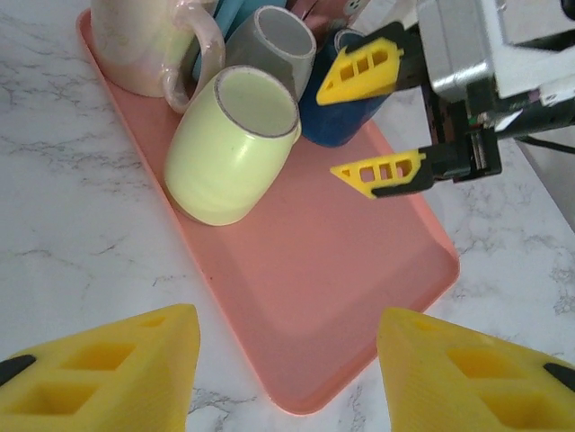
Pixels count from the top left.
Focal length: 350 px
**Question:** lateral offset of the navy mug @ [328, 125] from the gripper fingers?
**Answer:** 36 mm to the right

**Question:** lateral offset of the pink tray @ [302, 276] from the gripper fingers?
**Answer:** 10 mm to the right

**Question:** lateral offset of the green mug @ [238, 130] from the gripper fingers?
**Answer:** 31 mm to the left

**Question:** lateral offset of the light blue mug @ [232, 13] from the gripper fingers?
**Answer:** 49 mm to the left

